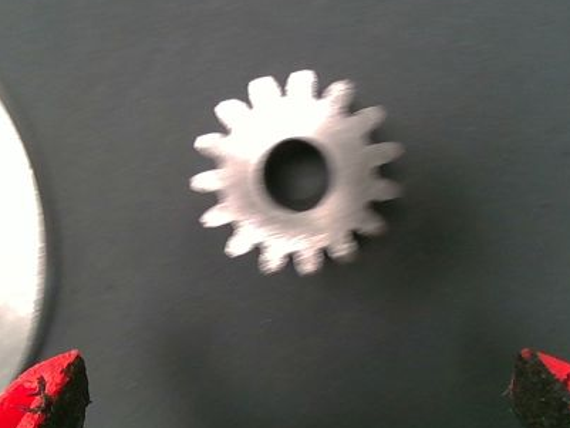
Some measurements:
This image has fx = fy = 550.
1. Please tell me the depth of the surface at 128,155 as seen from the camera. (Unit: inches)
5.4
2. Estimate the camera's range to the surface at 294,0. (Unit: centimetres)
13.3
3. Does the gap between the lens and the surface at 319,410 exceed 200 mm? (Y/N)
N
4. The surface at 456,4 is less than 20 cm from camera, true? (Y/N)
Y
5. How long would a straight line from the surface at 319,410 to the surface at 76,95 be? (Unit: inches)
4.1
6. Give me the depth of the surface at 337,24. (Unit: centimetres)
13.3
